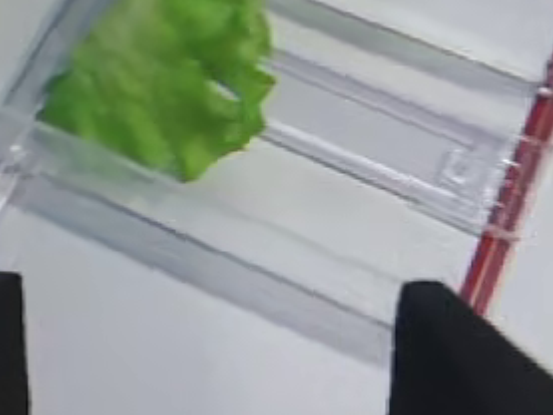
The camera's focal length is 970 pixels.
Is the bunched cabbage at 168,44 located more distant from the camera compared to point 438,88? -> no
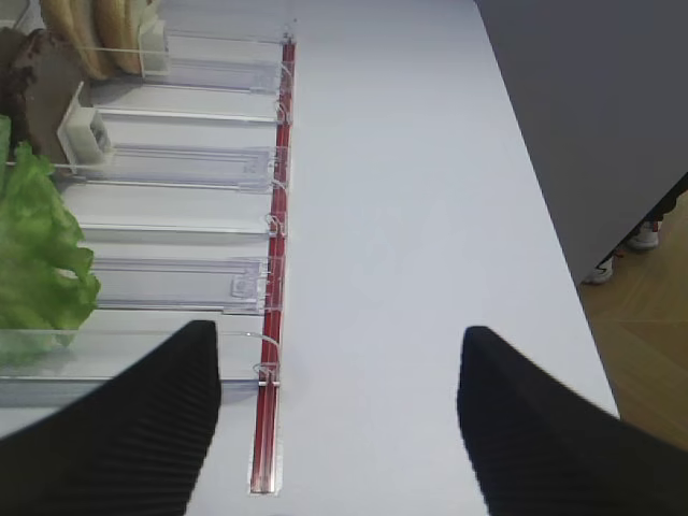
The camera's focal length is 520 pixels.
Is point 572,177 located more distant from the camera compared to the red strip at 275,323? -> yes
